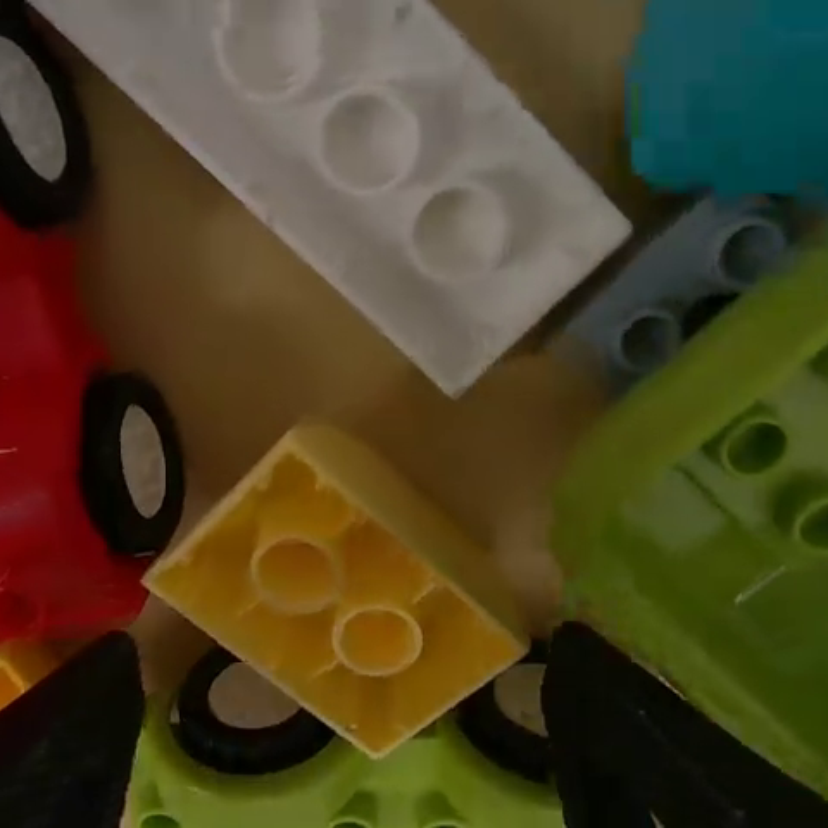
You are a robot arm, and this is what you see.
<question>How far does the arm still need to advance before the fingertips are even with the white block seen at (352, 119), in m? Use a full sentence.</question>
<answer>The white block seen at (352, 119) lies ahead of the gripper tips, along the gripper axis, by 0.025 m.</answer>
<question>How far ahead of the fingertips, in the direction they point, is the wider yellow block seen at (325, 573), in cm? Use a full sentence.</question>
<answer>Along the tool axis, the wider yellow block seen at (325, 573) sits beyond the tool tip by 0.6 cm.</answer>
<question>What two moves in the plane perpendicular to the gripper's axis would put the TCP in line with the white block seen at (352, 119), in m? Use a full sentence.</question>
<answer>To line the gripper up with the white block seen at (352, 119) in its own frame, it should move 0.001 m right and 0.069 m up.</answer>
